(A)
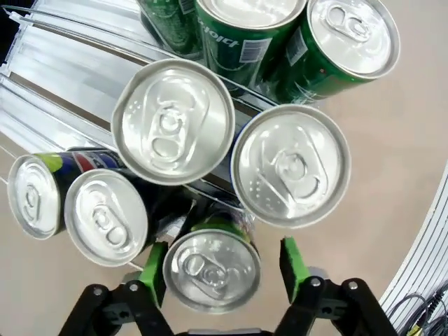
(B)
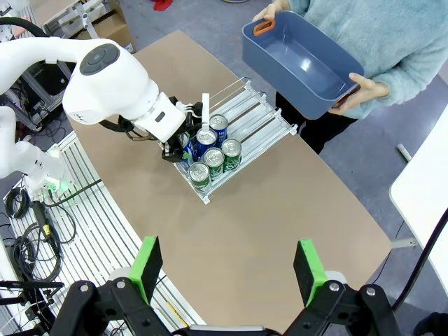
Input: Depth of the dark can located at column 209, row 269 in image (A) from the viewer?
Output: Around 12.6 cm.
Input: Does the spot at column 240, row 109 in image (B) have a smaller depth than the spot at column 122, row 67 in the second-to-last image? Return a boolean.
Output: False
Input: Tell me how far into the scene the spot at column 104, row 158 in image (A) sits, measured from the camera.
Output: Around 16.6 cm.
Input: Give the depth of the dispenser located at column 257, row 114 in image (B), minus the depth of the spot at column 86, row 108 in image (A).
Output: 58.8 cm.
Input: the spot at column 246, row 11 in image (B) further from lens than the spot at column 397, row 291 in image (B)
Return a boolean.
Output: True
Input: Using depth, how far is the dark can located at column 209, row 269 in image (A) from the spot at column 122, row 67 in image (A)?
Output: Around 20.9 cm.
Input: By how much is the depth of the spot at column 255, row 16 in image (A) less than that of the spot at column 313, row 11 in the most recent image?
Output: 48.4 cm.
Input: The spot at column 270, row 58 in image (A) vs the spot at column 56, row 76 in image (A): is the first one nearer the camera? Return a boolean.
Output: True
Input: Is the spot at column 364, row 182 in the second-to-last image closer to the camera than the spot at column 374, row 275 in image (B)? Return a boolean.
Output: True
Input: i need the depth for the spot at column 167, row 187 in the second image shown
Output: Around 75.0 cm.
